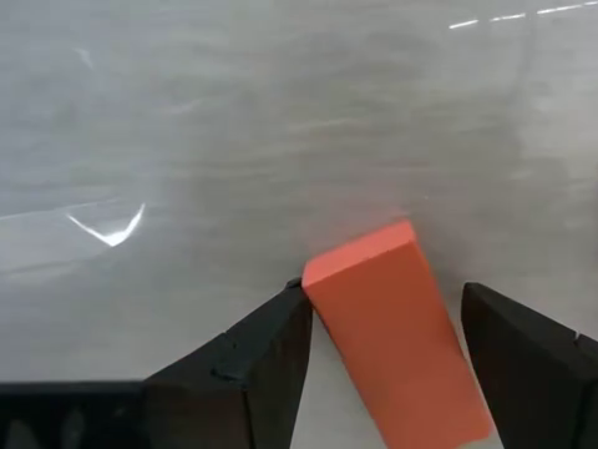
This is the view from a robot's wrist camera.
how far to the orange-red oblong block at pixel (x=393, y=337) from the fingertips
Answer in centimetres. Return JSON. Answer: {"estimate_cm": 1.6}
